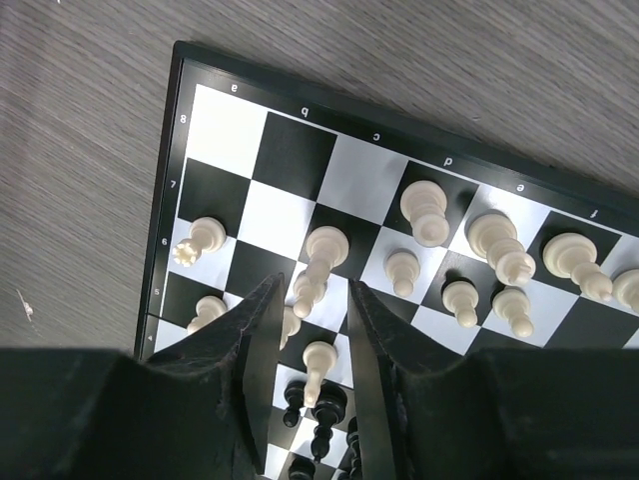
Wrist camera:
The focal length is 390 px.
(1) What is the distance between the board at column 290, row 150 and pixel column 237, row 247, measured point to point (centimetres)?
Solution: ~5.5 centimetres
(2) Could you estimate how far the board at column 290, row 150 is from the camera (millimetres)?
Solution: ~169 millimetres
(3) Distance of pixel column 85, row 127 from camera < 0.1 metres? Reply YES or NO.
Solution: NO
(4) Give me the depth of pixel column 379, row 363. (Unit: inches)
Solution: ~2.7 inches
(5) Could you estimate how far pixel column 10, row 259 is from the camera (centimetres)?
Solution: ~23.9 centimetres
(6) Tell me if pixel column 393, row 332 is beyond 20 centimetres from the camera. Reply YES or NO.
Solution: NO
